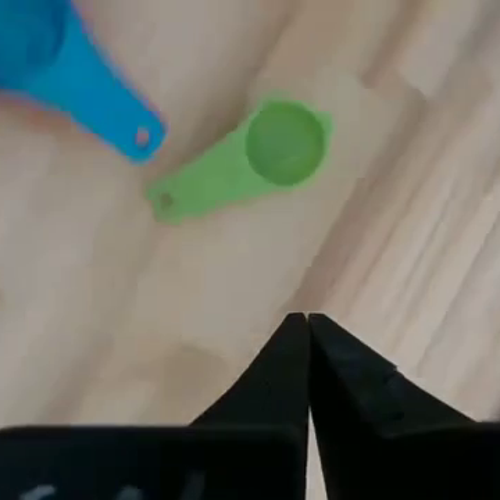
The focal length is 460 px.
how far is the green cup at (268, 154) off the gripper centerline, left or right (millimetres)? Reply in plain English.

With respect to the gripper tips, the lateral displacement of the green cup at (268, 154) is 10 mm left.

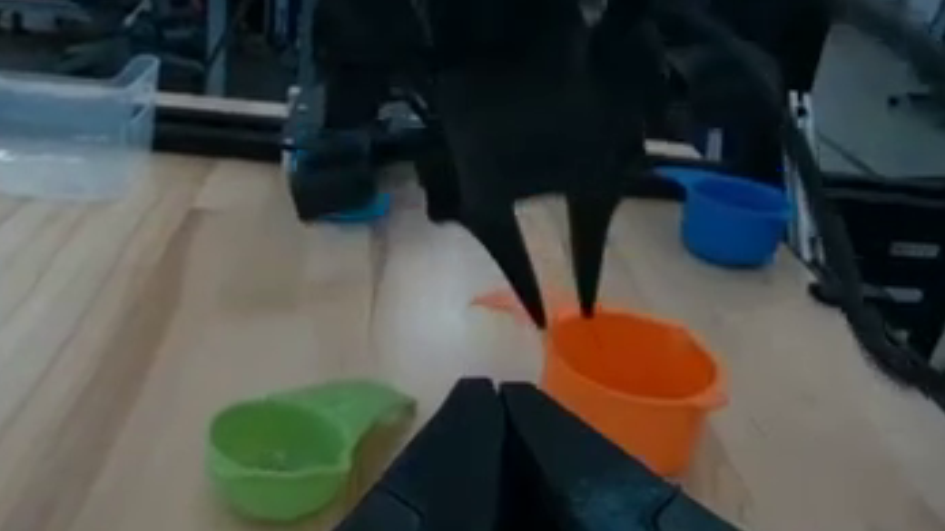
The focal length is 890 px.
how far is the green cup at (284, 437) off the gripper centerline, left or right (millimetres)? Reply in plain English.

With respect to the gripper tips, the lateral displacement of the green cup at (284, 437) is 76 mm left.

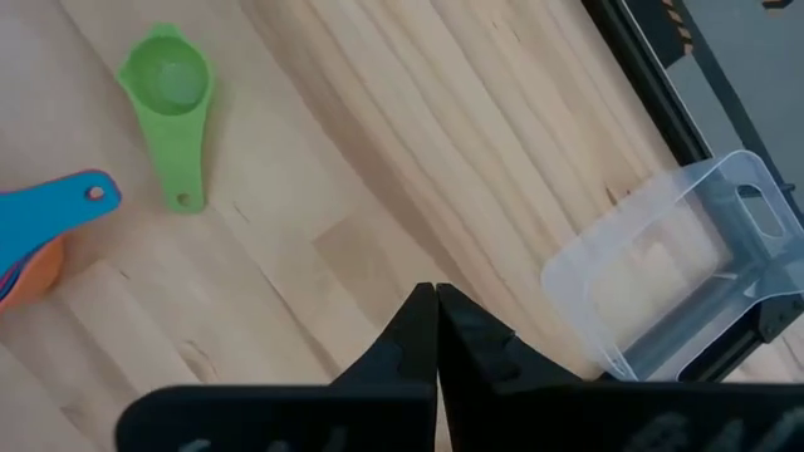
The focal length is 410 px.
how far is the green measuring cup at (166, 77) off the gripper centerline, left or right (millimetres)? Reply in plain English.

With respect to the gripper tips, the lateral displacement of the green measuring cup at (166, 77) is 188 mm left.

